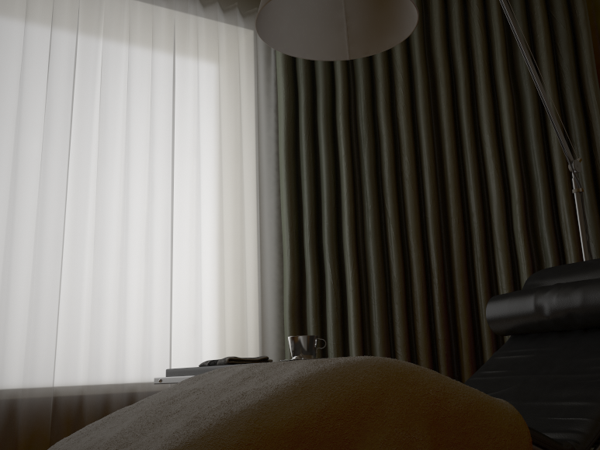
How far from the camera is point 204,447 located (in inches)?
40.3

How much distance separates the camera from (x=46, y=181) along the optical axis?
2781 millimetres

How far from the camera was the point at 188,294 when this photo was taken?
303cm

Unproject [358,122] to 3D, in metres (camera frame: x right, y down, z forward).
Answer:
(0.28, -0.49, 3.24)

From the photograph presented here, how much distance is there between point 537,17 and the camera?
3.14 meters

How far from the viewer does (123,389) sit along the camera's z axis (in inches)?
110

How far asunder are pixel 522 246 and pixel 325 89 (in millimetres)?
1177

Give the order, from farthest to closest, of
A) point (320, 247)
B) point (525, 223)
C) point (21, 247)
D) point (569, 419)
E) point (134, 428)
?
1. point (320, 247)
2. point (525, 223)
3. point (21, 247)
4. point (569, 419)
5. point (134, 428)

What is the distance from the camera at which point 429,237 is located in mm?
3072

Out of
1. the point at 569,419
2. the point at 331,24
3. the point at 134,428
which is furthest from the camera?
the point at 331,24

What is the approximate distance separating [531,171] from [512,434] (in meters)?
1.94

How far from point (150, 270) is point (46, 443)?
750 millimetres

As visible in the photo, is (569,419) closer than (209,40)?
Yes

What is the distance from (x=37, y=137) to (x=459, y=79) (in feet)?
6.19

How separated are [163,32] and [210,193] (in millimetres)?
802

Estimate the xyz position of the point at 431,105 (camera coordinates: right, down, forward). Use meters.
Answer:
(0.63, -0.58, 3.26)

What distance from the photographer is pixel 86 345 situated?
9.11ft

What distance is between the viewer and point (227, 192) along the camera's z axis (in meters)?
3.23

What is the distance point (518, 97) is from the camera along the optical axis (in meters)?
3.13

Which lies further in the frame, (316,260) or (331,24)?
(316,260)

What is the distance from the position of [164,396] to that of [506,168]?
6.99ft

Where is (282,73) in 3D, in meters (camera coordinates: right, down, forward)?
(-0.08, -0.75, 3.36)

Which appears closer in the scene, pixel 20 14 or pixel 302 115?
pixel 20 14
